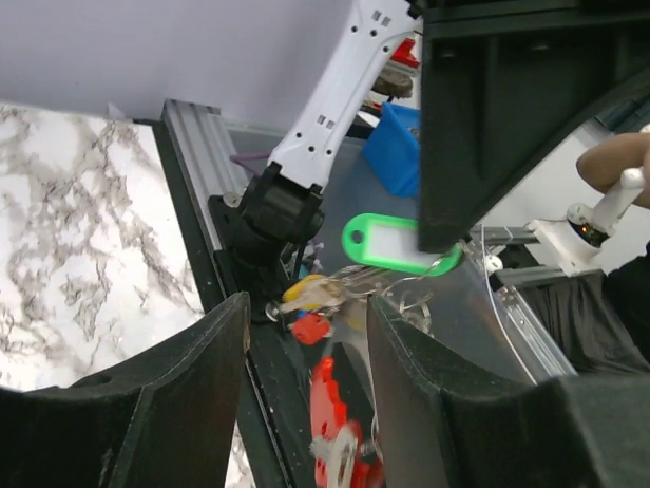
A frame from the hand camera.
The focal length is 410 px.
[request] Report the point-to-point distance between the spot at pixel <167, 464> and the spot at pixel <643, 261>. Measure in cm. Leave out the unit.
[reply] 118.9
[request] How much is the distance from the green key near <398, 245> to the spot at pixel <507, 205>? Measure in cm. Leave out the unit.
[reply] 225.8
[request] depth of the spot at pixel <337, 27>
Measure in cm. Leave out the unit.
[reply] 67.2
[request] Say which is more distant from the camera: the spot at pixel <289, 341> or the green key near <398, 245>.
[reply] spot at pixel <289, 341>
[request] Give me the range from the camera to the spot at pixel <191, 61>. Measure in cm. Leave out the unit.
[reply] 62.2
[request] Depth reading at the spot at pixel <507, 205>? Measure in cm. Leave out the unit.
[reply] 221.2
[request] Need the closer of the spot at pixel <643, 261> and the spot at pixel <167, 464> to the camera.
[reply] spot at pixel <167, 464>
